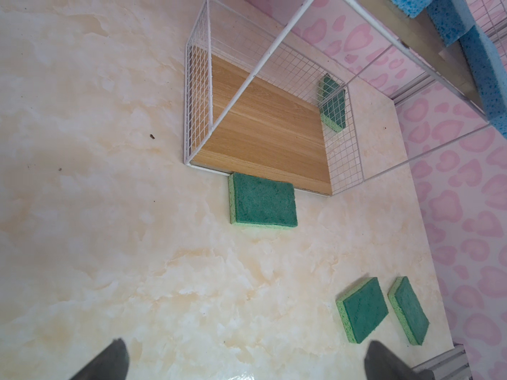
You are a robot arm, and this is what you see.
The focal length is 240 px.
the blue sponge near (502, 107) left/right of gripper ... right
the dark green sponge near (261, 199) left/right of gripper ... right
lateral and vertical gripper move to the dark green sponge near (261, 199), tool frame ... right: 2 centimetres, down: 6 centimetres
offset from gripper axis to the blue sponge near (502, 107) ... right: 25 centimetres, up: 7 centimetres
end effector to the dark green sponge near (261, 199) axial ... 28 centimetres
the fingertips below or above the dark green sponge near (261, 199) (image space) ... below
